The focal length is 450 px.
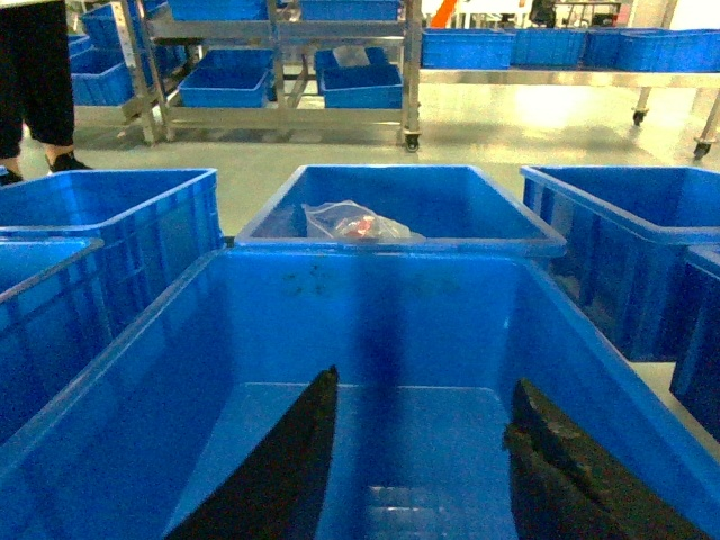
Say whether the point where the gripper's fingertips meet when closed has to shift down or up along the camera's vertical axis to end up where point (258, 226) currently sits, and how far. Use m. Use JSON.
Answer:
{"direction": "up", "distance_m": 0.085}

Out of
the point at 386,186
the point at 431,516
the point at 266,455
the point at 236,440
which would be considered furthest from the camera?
the point at 386,186

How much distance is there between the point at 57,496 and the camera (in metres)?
0.223

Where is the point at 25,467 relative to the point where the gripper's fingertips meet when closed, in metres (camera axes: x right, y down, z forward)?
(-0.163, 0.062, 0.102)

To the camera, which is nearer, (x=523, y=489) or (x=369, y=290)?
(x=523, y=489)

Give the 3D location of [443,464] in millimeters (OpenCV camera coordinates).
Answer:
(68, 165, 405)

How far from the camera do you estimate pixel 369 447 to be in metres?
0.422

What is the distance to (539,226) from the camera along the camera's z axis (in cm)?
51.7

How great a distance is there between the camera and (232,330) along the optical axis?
470 millimetres

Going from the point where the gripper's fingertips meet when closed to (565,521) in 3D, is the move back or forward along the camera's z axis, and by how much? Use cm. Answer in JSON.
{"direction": "back", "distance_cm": 2.7}

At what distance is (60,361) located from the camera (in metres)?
0.425

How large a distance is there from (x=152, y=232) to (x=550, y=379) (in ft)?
1.825

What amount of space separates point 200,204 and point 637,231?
27.02 inches

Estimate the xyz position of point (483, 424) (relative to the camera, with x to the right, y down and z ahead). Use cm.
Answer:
(11.4, 14.3, 44.7)

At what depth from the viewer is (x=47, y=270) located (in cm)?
40.7

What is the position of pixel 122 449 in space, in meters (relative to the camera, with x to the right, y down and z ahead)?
(-0.152, 0.105, 0.278)

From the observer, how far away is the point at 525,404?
0.294 feet

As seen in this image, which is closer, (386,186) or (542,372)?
(542,372)

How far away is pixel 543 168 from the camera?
2.850ft

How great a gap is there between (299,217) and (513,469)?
661 mm

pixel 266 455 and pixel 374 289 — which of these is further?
pixel 374 289

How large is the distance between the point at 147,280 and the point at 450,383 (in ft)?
1.418

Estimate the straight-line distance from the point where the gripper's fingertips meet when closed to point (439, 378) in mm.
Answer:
408

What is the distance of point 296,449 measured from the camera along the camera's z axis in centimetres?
7.4

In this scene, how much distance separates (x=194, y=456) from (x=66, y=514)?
165mm

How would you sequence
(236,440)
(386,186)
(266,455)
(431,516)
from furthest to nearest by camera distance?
(386,186)
(236,440)
(431,516)
(266,455)

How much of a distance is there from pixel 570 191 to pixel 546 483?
0.670 meters
